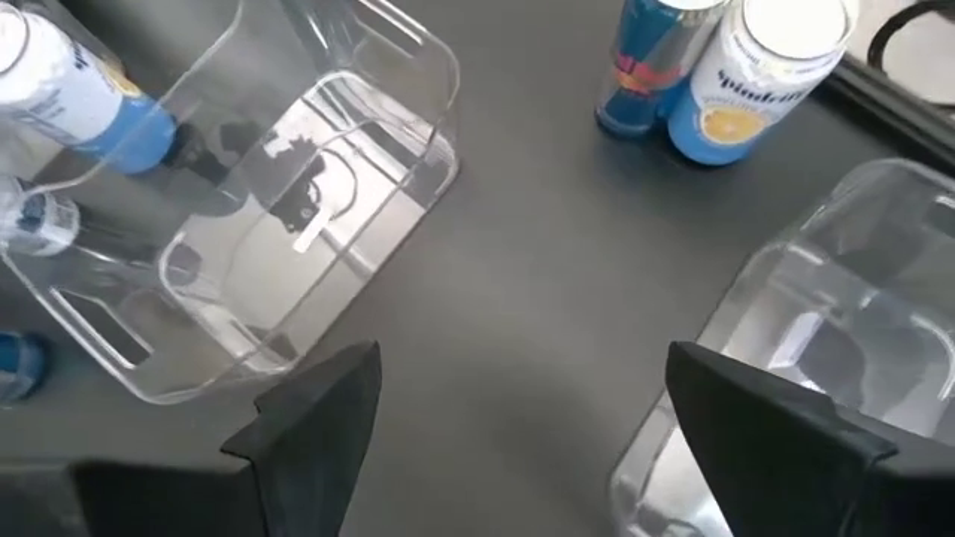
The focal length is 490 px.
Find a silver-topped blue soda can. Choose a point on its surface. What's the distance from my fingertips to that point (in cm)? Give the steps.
Where the fingertips would meet: pixel (526, 354), depth: about 10.9 cm
Silver-topped blue soda can: pixel (67, 94), depth: about 31.0 cm
Forward = object depth - fingertip depth = 31.0 - 10.9 = 20.1 cm
Right of the fingertips: about -27.6 cm
Down from the fingertips: about -13.3 cm
Total distance = sqrt(forward^2 + right^2 + down^2) = sqrt(20.1^2 + (-27.6)^2 + (-13.3)^2) = 36.6 cm
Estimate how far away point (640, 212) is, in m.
0.360
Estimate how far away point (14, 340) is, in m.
0.358
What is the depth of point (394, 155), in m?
0.384
